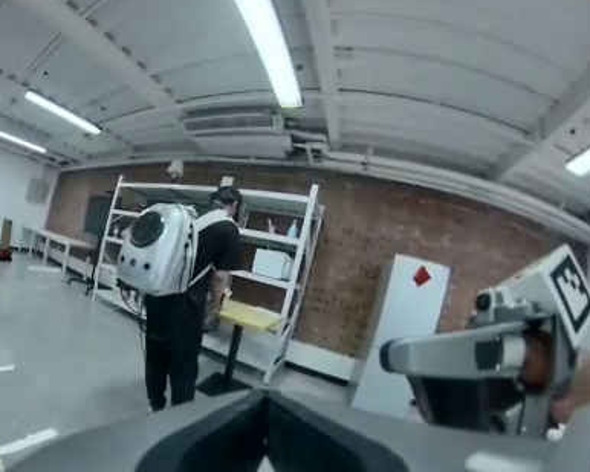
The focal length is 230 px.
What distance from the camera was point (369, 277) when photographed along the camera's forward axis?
2.551 m

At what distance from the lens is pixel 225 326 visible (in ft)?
8.725

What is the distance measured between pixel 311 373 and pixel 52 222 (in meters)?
6.936

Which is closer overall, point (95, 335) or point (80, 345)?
point (80, 345)

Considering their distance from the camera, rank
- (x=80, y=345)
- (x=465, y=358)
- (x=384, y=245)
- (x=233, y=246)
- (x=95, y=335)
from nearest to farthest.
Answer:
(x=465, y=358) < (x=233, y=246) < (x=80, y=345) < (x=95, y=335) < (x=384, y=245)

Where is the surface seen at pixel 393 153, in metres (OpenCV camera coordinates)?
(1.213, -1.030, 2.785)

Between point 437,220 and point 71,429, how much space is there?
3.621m

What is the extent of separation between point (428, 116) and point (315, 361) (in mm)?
2807

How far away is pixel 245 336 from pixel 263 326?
1.354 metres

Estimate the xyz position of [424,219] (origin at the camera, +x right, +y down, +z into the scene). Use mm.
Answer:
(1486, -227, 2571)

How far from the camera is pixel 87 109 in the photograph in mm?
2512

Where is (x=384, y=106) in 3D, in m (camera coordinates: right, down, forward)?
(0.865, -1.252, 2.101)

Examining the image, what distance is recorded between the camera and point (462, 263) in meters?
2.375

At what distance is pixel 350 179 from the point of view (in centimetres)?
284.1

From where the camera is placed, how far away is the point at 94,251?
10.720 ft

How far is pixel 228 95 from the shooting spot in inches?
92.31

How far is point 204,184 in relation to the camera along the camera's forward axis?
10.583 feet

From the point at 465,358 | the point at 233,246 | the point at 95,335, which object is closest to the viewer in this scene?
the point at 465,358

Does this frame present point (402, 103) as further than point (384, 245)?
No

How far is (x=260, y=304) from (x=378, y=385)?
1.571 metres

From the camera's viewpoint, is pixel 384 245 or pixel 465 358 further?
pixel 384 245

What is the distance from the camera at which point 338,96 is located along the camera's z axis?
6.408 feet

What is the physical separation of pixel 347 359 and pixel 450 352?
2635 millimetres
